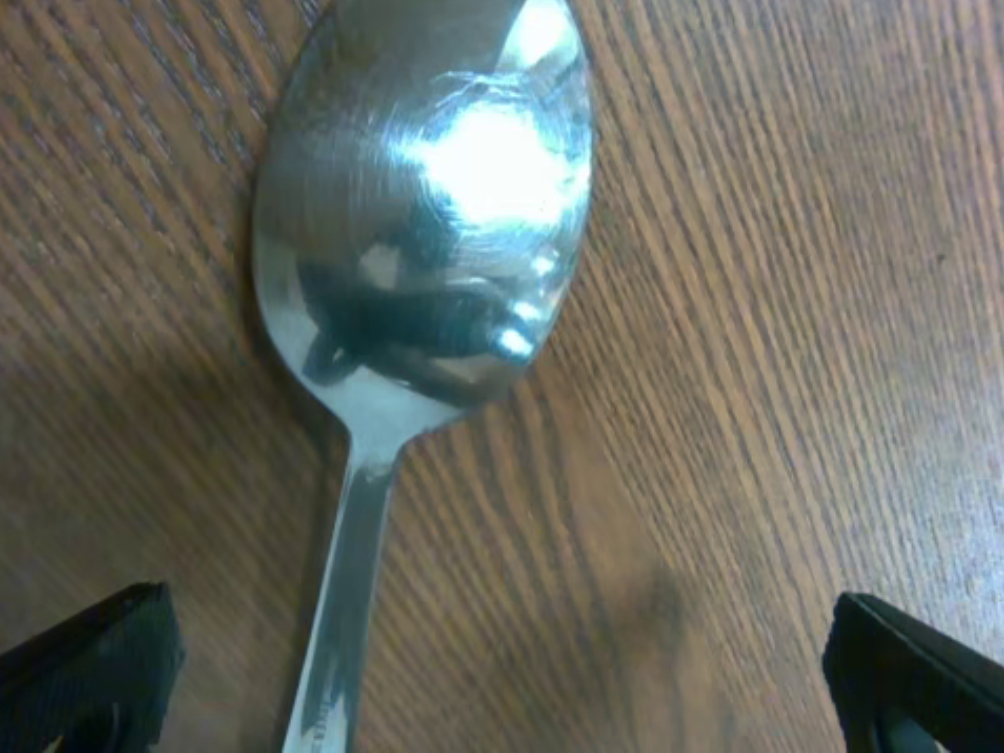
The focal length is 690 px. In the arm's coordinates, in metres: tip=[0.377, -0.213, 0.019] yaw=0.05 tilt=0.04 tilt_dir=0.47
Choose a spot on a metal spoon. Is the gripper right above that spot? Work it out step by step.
Metal spoon: at (426, 173)
Where the gripper would land: (491, 509)
Offset right in the image ~ -0.009 m
Offset up in the image ~ 0.058 m
Image right, in the arm's axes = (cos(yaw), sin(yaw)) = (cos(0.05), sin(0.05)) = (0.999, 0.050)
Image up, in the arm's axes = (-sin(yaw), cos(yaw)) = (-0.050, 0.999)
Move = offset right * image right + offset up * image up = -0.009 * (0.999, 0.050) + 0.058 * (-0.050, 0.999) = (-0.012, 0.057) m
New position = tip + move = (0.377, -0.213) + (-0.012, 0.057) = (0.365, -0.156) m
Length of the move = sqrt((-0.012)**2 + 0.057**2) = 0.058 m
Lined up (within 0.02 m)? 0.058 >= 0.02, so no
